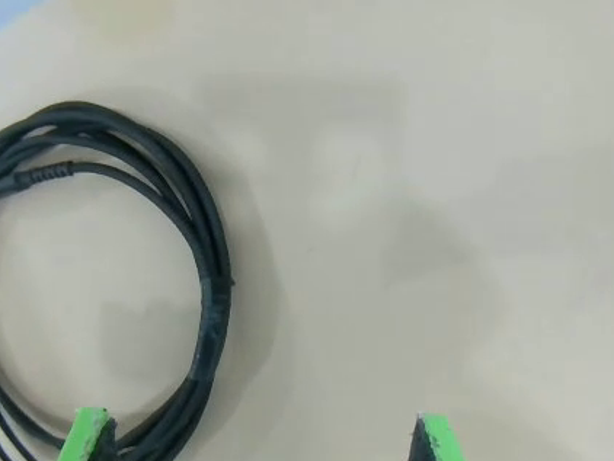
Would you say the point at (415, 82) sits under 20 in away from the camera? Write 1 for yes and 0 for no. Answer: 1
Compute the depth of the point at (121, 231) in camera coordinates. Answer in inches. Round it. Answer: Its depth is about 9 in.
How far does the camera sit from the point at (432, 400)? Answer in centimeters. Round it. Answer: I'd say 21 cm.
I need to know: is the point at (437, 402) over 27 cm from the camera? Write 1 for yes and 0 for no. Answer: 0
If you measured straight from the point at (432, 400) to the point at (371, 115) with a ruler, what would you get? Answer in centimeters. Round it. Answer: It's about 12 cm.
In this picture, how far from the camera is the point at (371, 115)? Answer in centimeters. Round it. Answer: Roughly 20 cm from the viewpoint.
